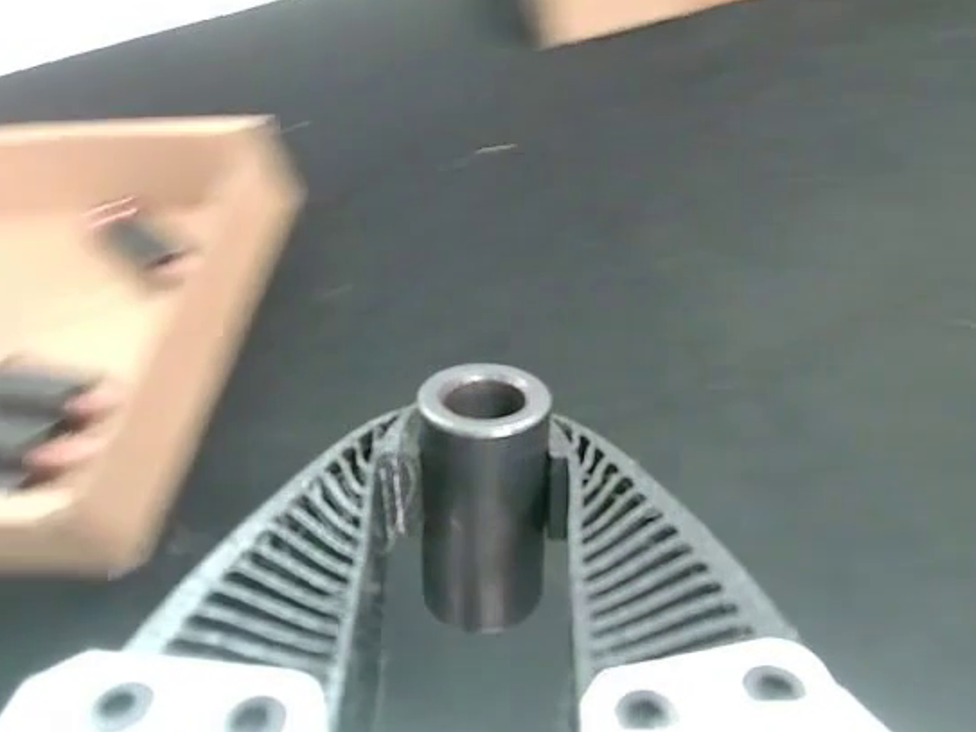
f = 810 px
Question: Okay, and how long is the dark cylindrical sleeve?
Answer: 4.2 centimetres

Question: Before I do anything, I need to know how wide the dark cylindrical sleeve is.
Answer: 1.9 centimetres

